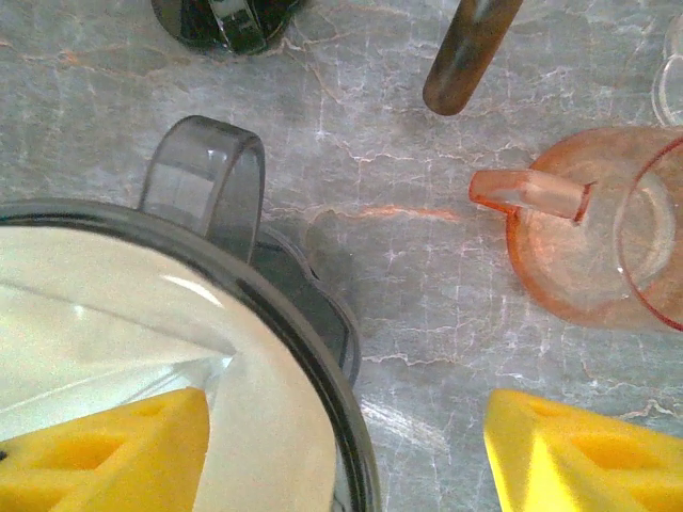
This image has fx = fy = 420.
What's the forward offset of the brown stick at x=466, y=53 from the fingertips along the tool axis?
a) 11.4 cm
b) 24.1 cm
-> a) 11.4 cm
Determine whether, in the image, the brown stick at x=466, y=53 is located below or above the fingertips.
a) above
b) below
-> a) above
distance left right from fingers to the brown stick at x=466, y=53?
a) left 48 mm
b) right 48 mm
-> b) right 48 mm
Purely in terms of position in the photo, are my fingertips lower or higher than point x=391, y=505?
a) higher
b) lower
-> a) higher
